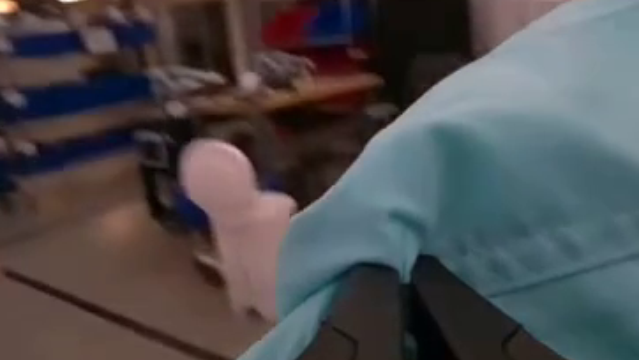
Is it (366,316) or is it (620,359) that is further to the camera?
(620,359)

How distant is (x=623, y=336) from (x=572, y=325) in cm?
1.1

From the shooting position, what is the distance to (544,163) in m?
0.12

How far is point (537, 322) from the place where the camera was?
0.11 meters

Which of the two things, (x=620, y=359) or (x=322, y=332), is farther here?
(x=620, y=359)

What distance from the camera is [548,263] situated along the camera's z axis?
115 mm

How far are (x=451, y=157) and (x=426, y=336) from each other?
45 millimetres

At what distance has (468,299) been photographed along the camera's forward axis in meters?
0.08

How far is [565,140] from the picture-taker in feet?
0.39

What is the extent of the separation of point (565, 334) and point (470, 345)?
0.06m

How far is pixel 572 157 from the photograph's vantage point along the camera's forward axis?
0.390 ft

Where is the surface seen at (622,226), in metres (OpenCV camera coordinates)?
(0.065, 0.010, 0.117)

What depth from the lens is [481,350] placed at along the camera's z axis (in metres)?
0.07

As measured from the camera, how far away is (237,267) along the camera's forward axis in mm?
2539

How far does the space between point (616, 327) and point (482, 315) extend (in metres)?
0.05

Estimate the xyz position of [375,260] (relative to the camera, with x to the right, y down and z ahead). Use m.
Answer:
(0.010, 0.014, 0.102)

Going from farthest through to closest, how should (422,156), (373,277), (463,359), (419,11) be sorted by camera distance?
(419,11) → (422,156) → (373,277) → (463,359)

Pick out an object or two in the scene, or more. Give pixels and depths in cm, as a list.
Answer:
- turquoise shirt [396,242]: 10.4 cm
